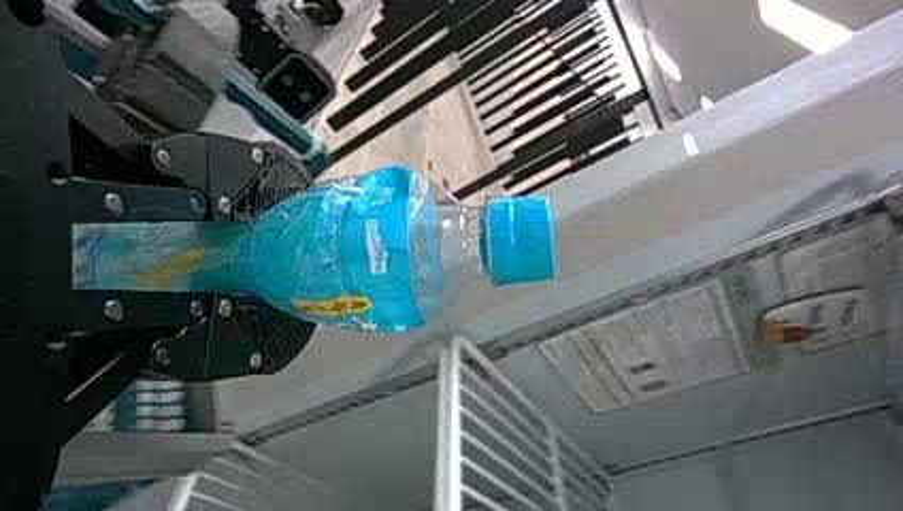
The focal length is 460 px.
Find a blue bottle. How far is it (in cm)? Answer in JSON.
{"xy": [363, 254], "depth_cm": 10.9}
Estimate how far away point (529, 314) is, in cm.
34.1
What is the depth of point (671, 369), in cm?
39.2
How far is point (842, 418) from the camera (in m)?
0.44
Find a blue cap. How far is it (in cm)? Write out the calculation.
Position in the image: (518, 235)
Edge pixels: (515, 199), (520, 282)
Apparent size = √((520 - 515)² + (282 - 199)²) = 83 px
True size ≈ 2.1 cm
Distance from the camera = focal length · true size / apparent size = 460 · 2.1 / 83 = 11.6 cm
